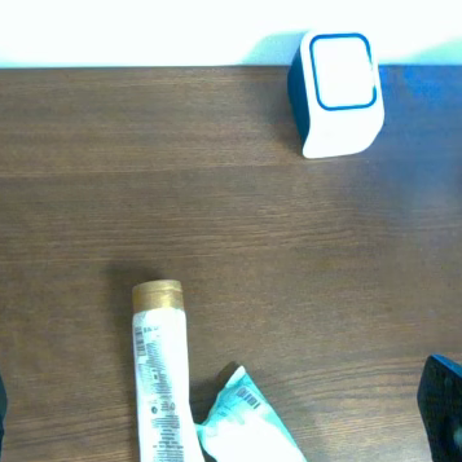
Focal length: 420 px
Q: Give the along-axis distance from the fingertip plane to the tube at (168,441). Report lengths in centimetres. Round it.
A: Around 16 centimetres forward.
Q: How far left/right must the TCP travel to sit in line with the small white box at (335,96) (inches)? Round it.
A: It comes to 5 inches right.
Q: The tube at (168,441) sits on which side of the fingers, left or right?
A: Going by the photo, left.
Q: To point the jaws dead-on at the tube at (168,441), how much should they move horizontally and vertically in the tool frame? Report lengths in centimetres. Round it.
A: Move the gripper 4 centimetres left and 24 centimetres down.
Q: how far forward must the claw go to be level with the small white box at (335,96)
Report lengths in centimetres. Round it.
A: 41 centimetres.
